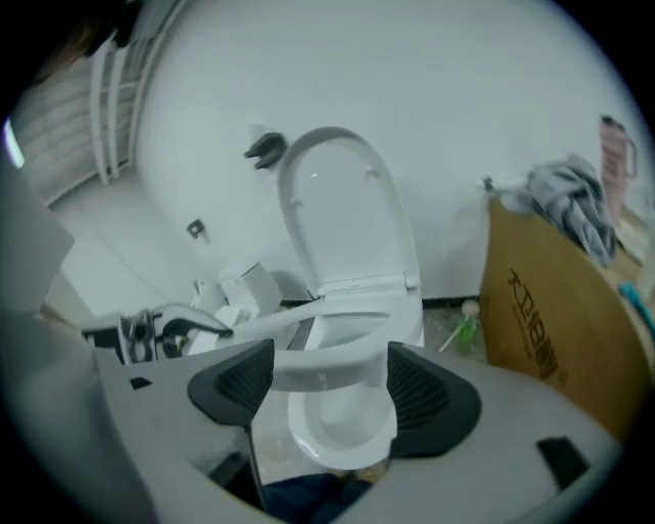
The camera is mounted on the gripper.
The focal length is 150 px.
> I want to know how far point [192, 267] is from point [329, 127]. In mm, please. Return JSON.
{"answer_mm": 2241}
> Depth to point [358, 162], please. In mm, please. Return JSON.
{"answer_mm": 377}
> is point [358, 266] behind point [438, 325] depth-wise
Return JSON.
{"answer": false}
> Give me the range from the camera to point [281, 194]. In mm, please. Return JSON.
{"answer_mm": 464}
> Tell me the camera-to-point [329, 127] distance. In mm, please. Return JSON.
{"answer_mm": 334}
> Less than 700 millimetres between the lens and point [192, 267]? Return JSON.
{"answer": false}
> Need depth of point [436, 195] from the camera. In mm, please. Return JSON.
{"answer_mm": 484}
